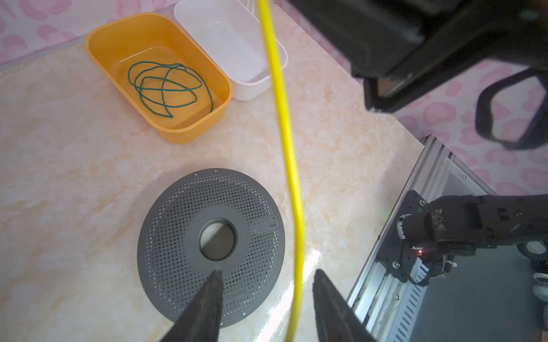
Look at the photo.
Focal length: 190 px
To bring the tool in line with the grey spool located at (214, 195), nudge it left.
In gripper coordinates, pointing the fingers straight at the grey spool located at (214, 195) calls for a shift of 7.7 cm left and 7.4 cm down.
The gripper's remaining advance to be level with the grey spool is 18.6 cm.
